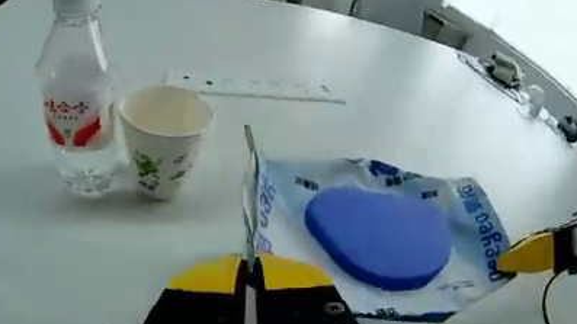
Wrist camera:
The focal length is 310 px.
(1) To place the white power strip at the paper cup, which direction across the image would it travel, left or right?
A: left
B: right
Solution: A
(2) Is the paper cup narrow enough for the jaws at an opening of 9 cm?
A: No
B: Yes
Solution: B
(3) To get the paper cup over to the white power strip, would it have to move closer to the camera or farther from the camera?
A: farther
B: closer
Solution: A
